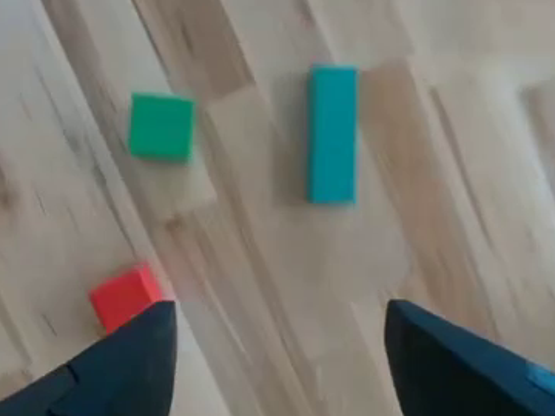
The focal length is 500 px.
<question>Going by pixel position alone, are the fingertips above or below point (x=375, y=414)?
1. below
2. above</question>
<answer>2</answer>
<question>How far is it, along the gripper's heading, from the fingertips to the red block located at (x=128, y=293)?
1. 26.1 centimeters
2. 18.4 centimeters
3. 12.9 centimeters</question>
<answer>3</answer>
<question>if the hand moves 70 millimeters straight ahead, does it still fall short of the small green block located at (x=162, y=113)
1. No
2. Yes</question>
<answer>2</answer>
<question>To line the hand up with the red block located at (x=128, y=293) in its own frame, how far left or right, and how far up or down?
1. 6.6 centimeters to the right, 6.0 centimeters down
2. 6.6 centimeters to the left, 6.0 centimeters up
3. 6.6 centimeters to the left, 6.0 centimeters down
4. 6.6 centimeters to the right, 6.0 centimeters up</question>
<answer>3</answer>
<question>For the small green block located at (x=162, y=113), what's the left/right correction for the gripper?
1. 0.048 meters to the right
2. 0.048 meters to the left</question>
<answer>2</answer>
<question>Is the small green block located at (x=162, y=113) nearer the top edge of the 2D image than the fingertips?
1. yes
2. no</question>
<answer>1</answer>
